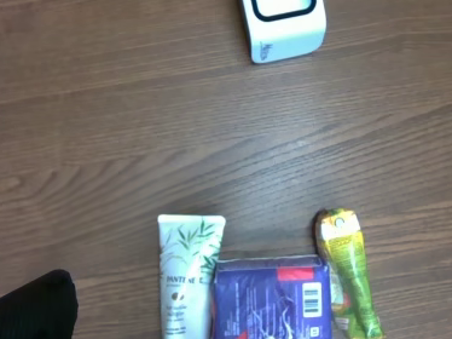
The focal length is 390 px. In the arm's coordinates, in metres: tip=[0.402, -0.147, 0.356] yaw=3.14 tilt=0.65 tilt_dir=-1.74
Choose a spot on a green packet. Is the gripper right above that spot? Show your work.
Green packet: pixel (339, 231)
Spot straight below the gripper: (233, 240)
Gap right in the image ≈ 0.108 m
Gap up in the image ≈ 0.010 m
Image right, in the arm's axes = (cos(yaw), sin(yaw)) = (cos(3.14), sin(3.14)) = (-1.000, 0.002)
Image up, in the arm's axes = (-sin(yaw), cos(yaw)) = (-0.002, -1.000)
Move = gap right × image right + gap up × image up = 0.108 × (-1.000, 0.002) + 0.010 × (-0.002, -1.000) = (-0.108, -0.010) m
Goal = tip + move = (0.402, -0.147) + (-0.108, -0.010) = (0.294, -0.157) m
Length of the move = √((-0.108)² + (-0.010)²) = 0.108 m
Lined up (within 0.02 m)? 0.108 ≥ 0.02, so no
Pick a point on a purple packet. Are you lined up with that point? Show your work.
Purple packet: pixel (271, 291)
Spot straight below the gripper: (233, 240)
Gap right in the image ≈ 0.038 m
Gap up in the image ≈ -0.048 m
Image right, in the arm's axes = (cos(yaw), sin(yaw)) = (cos(3.14), sin(3.14)) = (-1.000, 0.002)
Image up, in the arm's axes = (-sin(yaw), cos(yaw)) = (-0.002, -1.000)
Move = gap right × image right + gap up × image up = 0.038 × (-1.000, 0.002) + (-0.048) × (-0.002, -1.000) = (-0.038, 0.048) m
Goal = tip + move = (0.402, -0.147) + (-0.038, 0.048) = (0.364, -0.099) m
Length of the move = √((-0.038)² + 0.048²) = 0.061 m
Lined up (within 0.02 m)? 0.061 ≥ 0.02, so no
